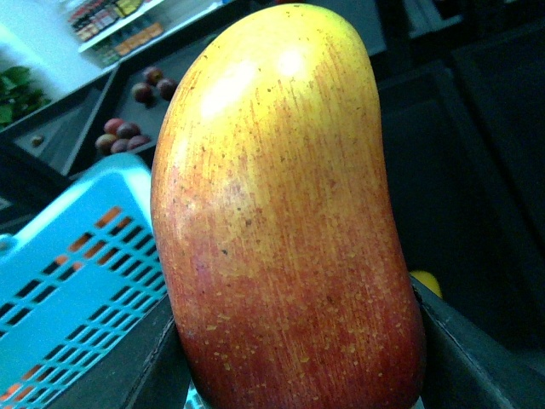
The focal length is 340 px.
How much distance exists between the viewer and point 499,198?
460 millimetres

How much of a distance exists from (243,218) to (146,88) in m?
1.347

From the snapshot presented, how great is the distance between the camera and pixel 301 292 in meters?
0.063

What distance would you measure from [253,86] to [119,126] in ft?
3.941

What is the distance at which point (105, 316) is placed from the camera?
0.347 meters

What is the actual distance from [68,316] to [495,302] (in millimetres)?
506

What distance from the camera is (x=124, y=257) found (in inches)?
13.47

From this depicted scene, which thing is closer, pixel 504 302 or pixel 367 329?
pixel 367 329

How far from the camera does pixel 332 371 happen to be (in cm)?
6.4

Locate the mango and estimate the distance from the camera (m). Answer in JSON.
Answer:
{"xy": [281, 213], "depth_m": 0.062}

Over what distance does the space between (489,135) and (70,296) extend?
1.957ft

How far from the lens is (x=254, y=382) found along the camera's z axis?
65 millimetres

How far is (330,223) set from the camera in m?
0.063

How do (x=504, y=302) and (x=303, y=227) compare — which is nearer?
(x=303, y=227)

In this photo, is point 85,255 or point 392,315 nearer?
point 392,315

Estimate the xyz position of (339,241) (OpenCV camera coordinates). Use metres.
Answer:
(0.012, 0.006, 0.063)

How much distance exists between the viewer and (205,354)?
69mm

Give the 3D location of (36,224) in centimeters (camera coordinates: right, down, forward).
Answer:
(-19.6, 1.3, 27.8)
